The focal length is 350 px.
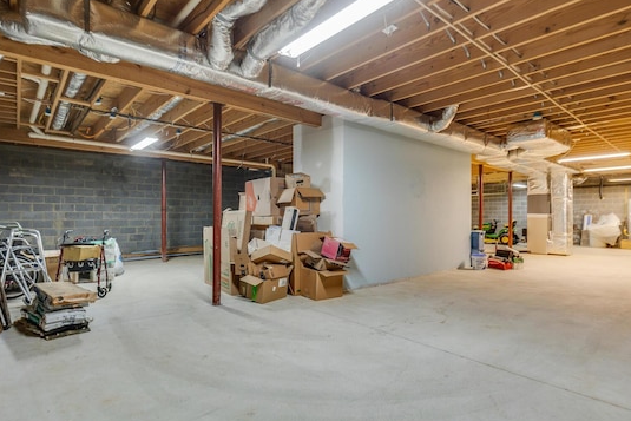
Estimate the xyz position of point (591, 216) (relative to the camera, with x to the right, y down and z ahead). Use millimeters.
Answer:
(9235, 207, 11532)

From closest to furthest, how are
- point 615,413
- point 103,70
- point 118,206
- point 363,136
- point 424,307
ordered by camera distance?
point 615,413, point 103,70, point 424,307, point 363,136, point 118,206

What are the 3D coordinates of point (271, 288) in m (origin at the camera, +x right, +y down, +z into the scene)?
(-0.52, 0.92, 4.09)

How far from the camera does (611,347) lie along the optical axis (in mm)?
2685

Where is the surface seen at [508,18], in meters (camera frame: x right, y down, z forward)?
(1.55, -1.54, 2.81)

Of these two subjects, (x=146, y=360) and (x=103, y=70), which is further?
(x=103, y=70)

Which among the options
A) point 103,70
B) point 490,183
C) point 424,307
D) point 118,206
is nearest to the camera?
point 103,70

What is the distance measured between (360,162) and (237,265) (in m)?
2.19

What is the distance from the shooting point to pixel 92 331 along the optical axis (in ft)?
10.1

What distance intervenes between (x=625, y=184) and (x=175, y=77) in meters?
13.7

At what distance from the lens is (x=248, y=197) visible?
17.5 ft

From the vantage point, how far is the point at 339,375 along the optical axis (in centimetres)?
221

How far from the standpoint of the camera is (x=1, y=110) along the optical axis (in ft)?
17.1

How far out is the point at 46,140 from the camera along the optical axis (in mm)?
6330

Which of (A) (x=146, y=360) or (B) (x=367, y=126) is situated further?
(B) (x=367, y=126)

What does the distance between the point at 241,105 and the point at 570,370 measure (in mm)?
3953

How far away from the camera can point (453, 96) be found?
179 inches

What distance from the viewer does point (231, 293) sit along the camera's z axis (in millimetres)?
4425

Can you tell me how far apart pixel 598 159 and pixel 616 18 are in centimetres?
726

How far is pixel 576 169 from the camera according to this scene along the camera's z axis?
9.30 meters

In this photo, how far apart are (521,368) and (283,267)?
2.63 meters

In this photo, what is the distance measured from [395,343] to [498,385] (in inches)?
32.7

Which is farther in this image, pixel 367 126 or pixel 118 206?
pixel 118 206
